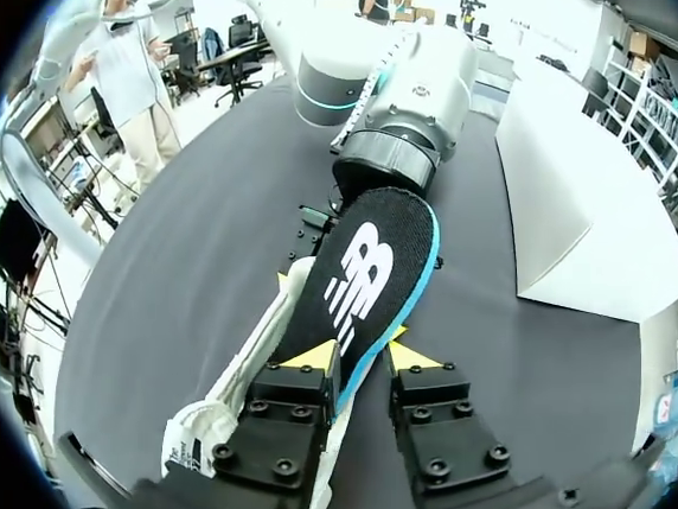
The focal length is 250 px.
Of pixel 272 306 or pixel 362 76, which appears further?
pixel 362 76

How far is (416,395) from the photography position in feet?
0.232

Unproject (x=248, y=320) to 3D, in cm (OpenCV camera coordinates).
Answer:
(-9.7, 7.0, 24.6)

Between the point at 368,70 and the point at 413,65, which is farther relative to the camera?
the point at 368,70

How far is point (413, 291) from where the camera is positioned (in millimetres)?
88

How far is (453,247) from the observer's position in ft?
0.901

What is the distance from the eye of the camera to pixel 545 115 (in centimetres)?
19.2

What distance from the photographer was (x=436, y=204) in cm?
31.2

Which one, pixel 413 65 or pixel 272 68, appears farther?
pixel 272 68

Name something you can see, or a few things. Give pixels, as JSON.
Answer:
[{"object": "insole", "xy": [363, 272]}]

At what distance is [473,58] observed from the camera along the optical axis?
196 millimetres

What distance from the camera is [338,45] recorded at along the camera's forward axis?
198 millimetres

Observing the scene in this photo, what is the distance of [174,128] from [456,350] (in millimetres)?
1690

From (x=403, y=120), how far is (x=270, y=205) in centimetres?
21.1

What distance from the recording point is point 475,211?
30.1cm

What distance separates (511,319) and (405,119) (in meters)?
0.234

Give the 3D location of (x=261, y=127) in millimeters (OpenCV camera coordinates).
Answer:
(-171, -267, 464)

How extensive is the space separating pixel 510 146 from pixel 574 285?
26.3cm
